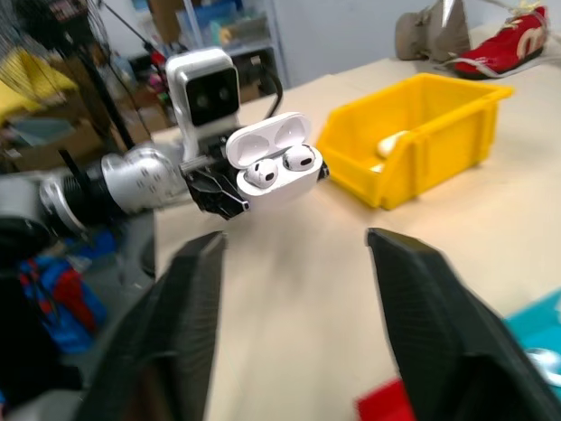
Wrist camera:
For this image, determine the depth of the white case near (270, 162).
The depth is 20.8 centimetres.
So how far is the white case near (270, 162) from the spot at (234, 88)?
Estimated: 8.9 centimetres.
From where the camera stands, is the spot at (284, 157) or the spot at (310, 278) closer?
That would be the spot at (284, 157).
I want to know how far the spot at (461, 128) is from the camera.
It's about 34.9 centimetres away.
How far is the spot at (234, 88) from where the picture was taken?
26.4 centimetres from the camera.
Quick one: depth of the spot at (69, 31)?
111.5 centimetres, roughly.
